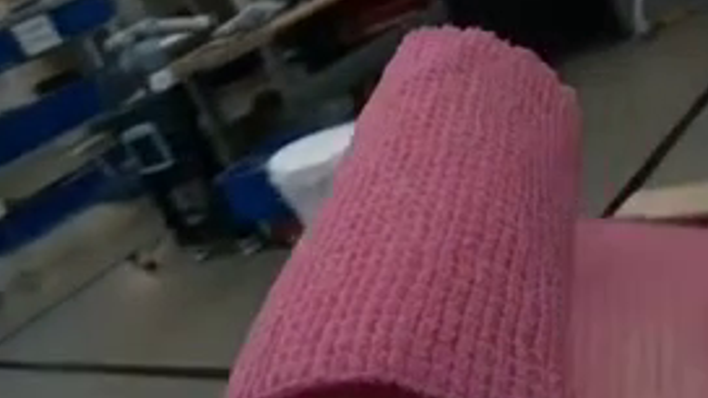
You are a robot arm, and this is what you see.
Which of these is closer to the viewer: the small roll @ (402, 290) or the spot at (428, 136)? small roll @ (402, 290)
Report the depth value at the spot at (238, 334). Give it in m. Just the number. 3.26
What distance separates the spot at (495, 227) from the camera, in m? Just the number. 0.11
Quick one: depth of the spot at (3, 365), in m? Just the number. 4.11
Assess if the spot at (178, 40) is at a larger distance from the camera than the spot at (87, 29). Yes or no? no
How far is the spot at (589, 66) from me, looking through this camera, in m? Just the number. 4.64
